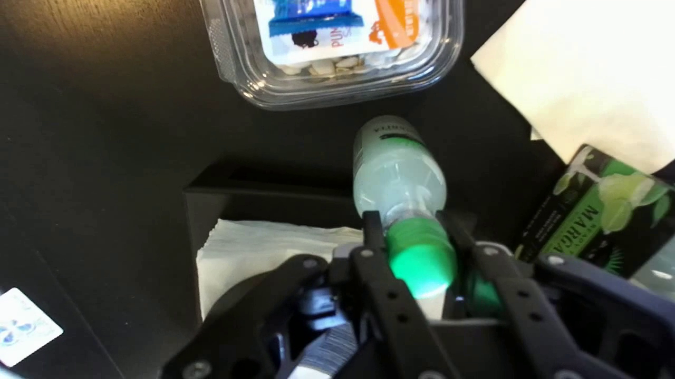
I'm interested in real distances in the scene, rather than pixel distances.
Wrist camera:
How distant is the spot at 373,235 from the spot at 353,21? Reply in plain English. The distance of the spot at 353,21 from the spot at 373,235 is about 117 millimetres.
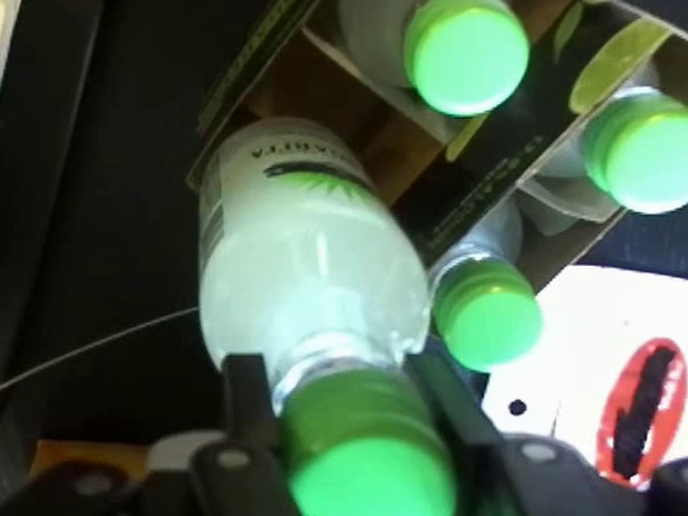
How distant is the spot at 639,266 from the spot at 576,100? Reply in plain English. The distance of the spot at 576,100 from the spot at 639,266 is about 213 millimetres.
